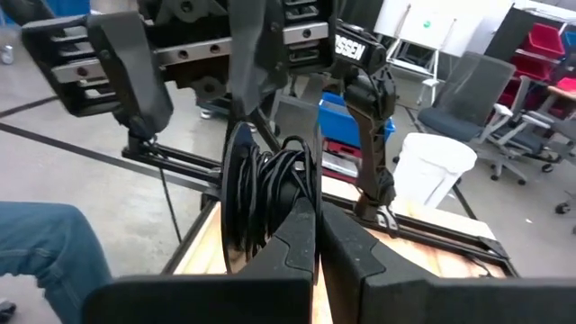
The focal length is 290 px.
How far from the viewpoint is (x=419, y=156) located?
5.667 feet

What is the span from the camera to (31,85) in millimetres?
2446

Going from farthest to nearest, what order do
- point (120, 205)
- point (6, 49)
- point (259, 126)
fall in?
point (6, 49)
point (120, 205)
point (259, 126)

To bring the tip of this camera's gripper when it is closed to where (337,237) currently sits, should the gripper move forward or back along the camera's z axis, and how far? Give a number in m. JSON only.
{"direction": "back", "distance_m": 0.033}

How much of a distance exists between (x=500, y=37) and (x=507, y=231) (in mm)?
2648

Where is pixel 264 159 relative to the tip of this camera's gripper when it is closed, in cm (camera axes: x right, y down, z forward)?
(-2.1, -2.0, 1.3)

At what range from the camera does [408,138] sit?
1.84 meters

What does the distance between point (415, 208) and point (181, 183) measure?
146.1cm

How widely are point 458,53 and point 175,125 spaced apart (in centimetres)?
428.4

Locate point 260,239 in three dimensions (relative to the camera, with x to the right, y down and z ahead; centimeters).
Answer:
(-1.1, 3.0, 11.6)

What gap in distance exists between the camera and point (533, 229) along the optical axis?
2450 millimetres

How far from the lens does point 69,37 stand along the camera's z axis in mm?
160

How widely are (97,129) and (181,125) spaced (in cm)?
60.5

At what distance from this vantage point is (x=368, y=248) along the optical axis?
0.227 ft

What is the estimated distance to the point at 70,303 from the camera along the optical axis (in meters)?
0.69

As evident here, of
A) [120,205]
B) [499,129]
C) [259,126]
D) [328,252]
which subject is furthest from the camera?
[499,129]

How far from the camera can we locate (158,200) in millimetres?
1694

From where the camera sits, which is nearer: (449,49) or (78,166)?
(78,166)

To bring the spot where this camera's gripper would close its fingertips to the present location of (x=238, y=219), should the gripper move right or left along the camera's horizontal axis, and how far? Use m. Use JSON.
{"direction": "left", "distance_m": 0.030}

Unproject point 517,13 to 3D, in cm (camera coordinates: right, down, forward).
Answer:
(279.7, -184.8, 354.3)

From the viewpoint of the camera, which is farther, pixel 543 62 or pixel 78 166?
pixel 543 62

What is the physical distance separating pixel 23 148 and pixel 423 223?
2267 millimetres

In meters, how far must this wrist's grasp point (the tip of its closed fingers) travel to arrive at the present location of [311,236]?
0.03

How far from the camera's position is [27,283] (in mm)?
1147

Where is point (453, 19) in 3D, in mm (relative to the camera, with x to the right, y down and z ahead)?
(2395, -2107, 4216)

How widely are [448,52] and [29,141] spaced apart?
5.11m
